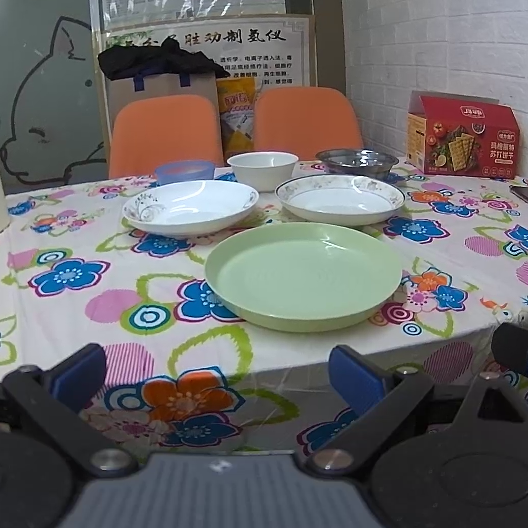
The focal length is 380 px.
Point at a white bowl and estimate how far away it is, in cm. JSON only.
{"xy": [263, 168], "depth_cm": 55.1}
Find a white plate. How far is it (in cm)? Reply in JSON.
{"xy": [189, 206], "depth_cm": 53.7}
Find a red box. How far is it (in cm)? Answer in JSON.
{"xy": [464, 135], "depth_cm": 59.8}
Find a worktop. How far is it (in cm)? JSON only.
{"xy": [70, 326], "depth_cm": 30.0}
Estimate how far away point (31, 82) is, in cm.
144.7
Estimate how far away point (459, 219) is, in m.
0.445
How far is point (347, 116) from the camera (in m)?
1.151
